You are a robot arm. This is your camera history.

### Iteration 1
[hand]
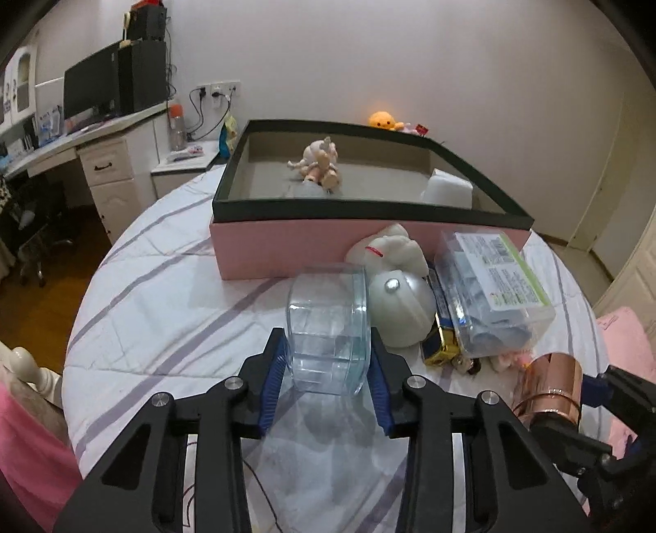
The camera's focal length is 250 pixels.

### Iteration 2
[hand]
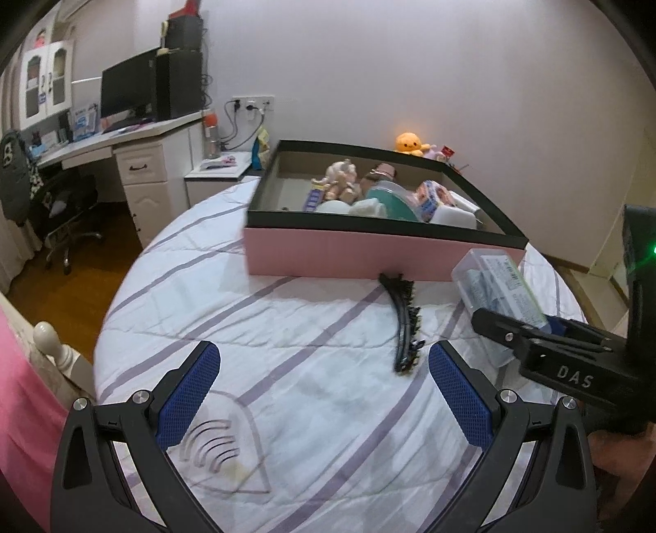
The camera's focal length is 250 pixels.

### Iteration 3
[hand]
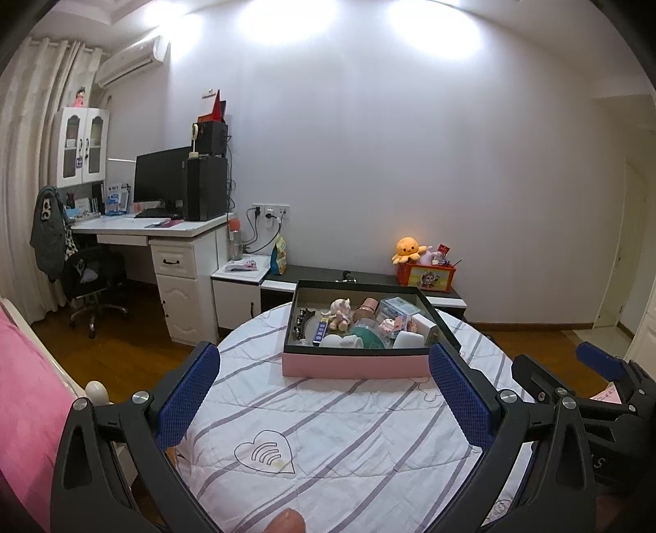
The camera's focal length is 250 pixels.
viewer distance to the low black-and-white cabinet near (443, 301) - 132 cm
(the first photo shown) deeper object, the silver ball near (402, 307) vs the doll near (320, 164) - the doll
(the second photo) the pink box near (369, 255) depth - 20 cm
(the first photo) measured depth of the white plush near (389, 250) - 14 cm
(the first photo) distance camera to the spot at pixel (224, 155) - 111 cm
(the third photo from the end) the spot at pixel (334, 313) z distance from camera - 9 cm
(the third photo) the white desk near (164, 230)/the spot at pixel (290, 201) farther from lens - the spot at pixel (290, 201)
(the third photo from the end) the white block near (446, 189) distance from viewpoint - 20 cm
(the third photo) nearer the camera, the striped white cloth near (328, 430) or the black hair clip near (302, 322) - the striped white cloth
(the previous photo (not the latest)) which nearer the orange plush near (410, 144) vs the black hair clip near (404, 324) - the black hair clip
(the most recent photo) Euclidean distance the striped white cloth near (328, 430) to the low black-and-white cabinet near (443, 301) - 126 cm
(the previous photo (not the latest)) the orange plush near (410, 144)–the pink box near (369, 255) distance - 119 cm
